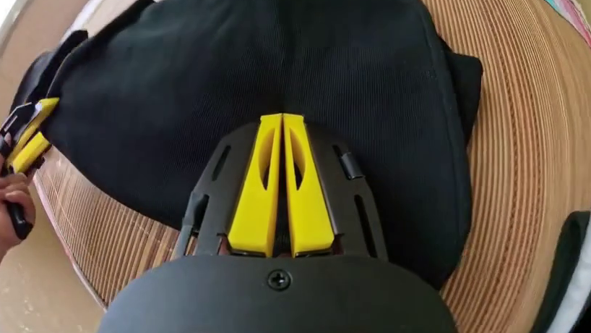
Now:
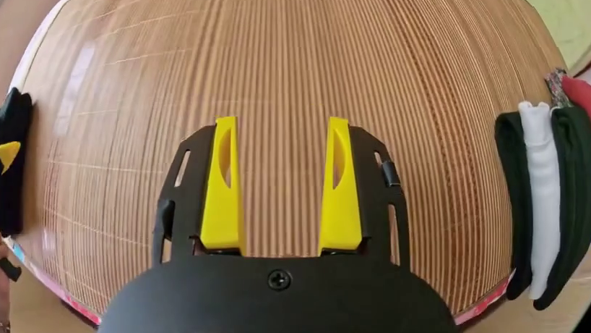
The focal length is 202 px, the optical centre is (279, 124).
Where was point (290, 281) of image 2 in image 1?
on the gripper
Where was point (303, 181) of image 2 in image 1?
hidden
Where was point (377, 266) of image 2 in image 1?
on the gripper
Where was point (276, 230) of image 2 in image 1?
hidden
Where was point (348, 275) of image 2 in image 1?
on the gripper
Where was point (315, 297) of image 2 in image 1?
on the gripper
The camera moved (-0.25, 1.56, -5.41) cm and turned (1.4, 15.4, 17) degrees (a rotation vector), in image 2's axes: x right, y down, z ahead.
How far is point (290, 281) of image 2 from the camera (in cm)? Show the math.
Same point in image 1: it moves with the camera, so can't triangulate
Estimated depth ≈ 4.5 cm
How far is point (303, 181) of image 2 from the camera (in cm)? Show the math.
Same point in image 1: hidden, so can't triangulate
Estimated depth ≈ 19.9 cm
